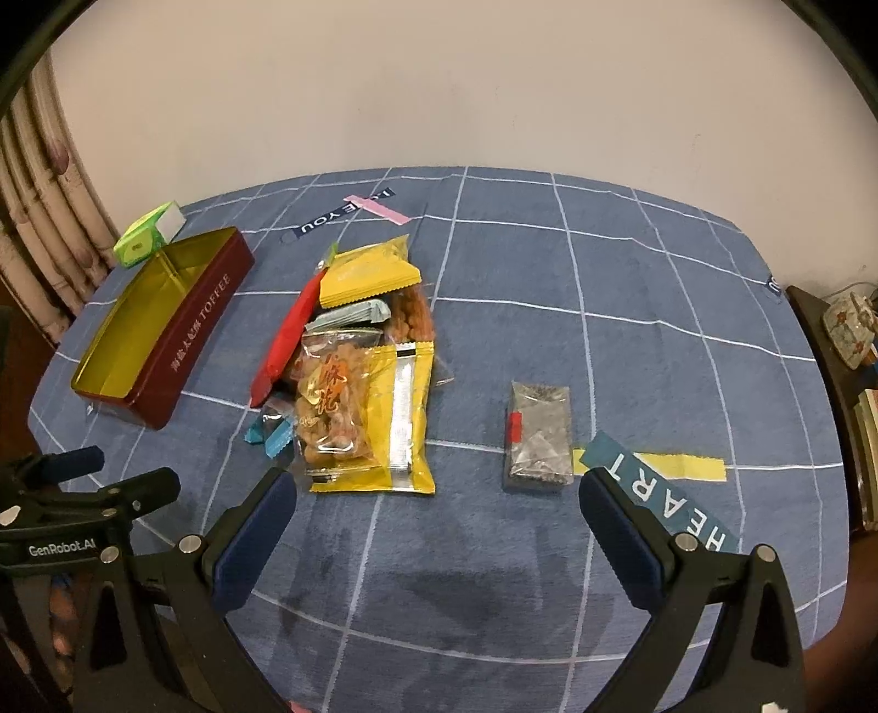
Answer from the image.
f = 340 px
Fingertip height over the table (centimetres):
6.7
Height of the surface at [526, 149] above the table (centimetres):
3.6
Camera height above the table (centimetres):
19.5
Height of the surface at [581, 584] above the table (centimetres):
0.0
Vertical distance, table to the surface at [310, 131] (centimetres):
8.2
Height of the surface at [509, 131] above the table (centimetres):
6.0
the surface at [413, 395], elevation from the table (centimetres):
2.0
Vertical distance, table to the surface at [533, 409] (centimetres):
2.5
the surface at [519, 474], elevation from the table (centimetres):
2.4
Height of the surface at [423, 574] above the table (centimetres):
0.0
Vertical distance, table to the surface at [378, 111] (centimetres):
9.8
